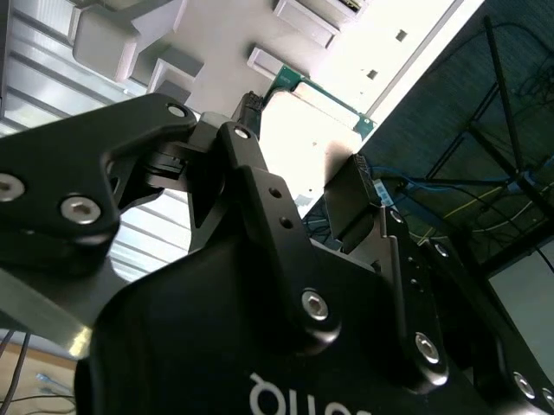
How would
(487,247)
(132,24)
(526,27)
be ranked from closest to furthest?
(132,24), (526,27), (487,247)

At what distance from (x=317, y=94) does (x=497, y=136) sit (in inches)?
52.47

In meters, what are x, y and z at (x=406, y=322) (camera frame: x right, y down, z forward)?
(0.030, 0.027, 0.078)

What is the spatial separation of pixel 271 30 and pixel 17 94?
0.874ft

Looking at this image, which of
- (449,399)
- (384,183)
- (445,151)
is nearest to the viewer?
(449,399)

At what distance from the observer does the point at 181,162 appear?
0.345 feet

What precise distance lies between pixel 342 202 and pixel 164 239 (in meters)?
0.37

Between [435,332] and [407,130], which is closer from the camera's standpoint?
[435,332]

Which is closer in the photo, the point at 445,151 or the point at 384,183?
the point at 445,151

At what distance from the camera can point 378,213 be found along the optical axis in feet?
0.42

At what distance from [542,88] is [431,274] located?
4.511 feet

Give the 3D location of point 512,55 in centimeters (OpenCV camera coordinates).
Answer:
(75.0, -47.5, 106.8)

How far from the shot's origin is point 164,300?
0.205 feet

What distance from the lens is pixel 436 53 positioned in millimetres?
307

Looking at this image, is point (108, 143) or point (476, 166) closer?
point (108, 143)

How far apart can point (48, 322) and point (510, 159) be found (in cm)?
152.2

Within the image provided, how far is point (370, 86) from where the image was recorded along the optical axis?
13.00 inches

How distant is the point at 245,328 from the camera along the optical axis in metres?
0.07

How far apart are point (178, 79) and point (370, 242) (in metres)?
0.27

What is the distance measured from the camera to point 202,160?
4.22 inches

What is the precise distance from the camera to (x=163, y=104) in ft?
0.35

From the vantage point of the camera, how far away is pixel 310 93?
0.450 ft

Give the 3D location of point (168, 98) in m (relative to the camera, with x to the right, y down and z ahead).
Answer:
(-0.034, -0.034, 0.109)
